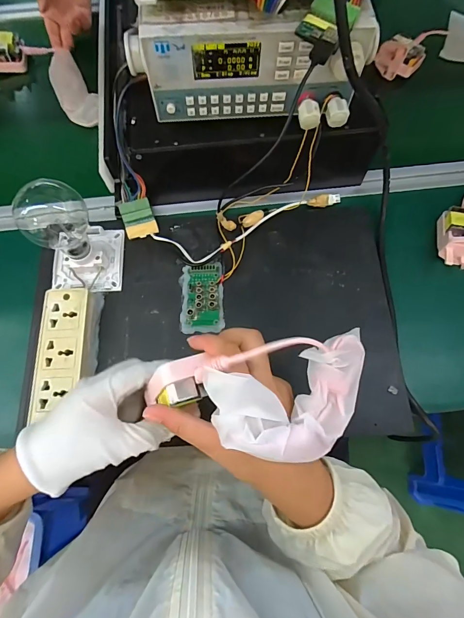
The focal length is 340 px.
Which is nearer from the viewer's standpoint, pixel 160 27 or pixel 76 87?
pixel 160 27

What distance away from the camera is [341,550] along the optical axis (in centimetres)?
27.1

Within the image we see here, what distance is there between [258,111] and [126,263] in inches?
9.52

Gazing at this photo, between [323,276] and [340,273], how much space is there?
0.024 metres

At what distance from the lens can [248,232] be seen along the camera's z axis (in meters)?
0.443

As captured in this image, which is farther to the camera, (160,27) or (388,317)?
(388,317)

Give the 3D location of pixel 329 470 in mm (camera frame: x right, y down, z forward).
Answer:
(87, 143, 299)

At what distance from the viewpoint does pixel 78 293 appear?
0.400 metres

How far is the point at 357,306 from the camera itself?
0.419 meters

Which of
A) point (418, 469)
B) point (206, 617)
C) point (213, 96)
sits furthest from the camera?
point (418, 469)

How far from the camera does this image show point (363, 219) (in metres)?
0.461

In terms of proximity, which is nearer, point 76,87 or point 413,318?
point 413,318

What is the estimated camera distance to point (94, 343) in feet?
1.327

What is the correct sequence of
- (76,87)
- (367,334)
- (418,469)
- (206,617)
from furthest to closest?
(418,469)
(76,87)
(367,334)
(206,617)

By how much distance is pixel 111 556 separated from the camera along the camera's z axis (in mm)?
320

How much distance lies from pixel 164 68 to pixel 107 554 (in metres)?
0.468

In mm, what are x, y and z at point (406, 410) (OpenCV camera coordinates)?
(194, 112, 374)

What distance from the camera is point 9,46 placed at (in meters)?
0.547

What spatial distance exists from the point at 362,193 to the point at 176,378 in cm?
37.8

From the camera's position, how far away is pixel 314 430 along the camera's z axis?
0.813ft

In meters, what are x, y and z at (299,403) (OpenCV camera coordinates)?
(0.053, 0.074, 0.261)

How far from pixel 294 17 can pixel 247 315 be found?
297 mm

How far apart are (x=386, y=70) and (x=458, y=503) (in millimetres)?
1010
